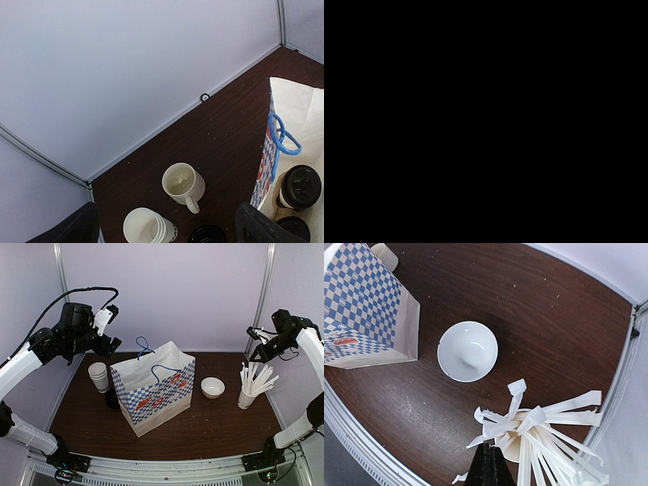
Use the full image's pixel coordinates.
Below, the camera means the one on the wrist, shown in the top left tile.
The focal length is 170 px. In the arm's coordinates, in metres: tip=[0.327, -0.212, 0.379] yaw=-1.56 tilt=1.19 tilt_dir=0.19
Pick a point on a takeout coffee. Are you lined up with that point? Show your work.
Takeout coffee: at (300, 186)
Spot straight below the gripper: (224, 237)
Gap right in the picture ≈ 0.167 m
Gap up in the picture ≈ 0.054 m
Picture right, in the arm's axes = (cos(yaw), sin(yaw)) = (cos(-1.56), sin(-1.56)) = (0.011, -1.000)
Picture up, in the arm's axes = (-sin(yaw), cos(yaw)) = (1.000, 0.011)
Move = gap right × picture right + gap up × picture up = 0.167 × (0.011, -1.000) + 0.054 × (1.000, 0.011) = (0.056, -0.166) m
Target = tip + move = (0.327, -0.212) + (0.056, -0.166) = (0.383, -0.378) m
Length of the move = √(0.056² + (-0.166)²) = 0.175 m
Lined up (within 0.02 m)? 0.175 ≥ 0.02, so no
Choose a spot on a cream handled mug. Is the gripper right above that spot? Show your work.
Cream handled mug: at (183, 185)
Spot straight below the gripper: (224, 237)
Gap right in the picture ≈ -0.103 m
Gap up in the picture ≈ 0.164 m
Picture right, in the arm's axes = (cos(yaw), sin(yaw)) = (cos(-1.56), sin(-1.56)) = (0.011, -1.000)
Picture up, in the arm's axes = (-sin(yaw), cos(yaw)) = (1.000, 0.011)
Move = gap right × picture right + gap up × picture up = -0.103 × (0.011, -1.000) + 0.164 × (1.000, 0.011) = (0.163, 0.105) m
Target = tip + move = (0.327, -0.212) + (0.163, 0.105) = (0.490, -0.107) m
Length of the move = √(0.163² + 0.105²) = 0.194 m
Lined up (within 0.02 m)? 0.194 ≥ 0.02, so no
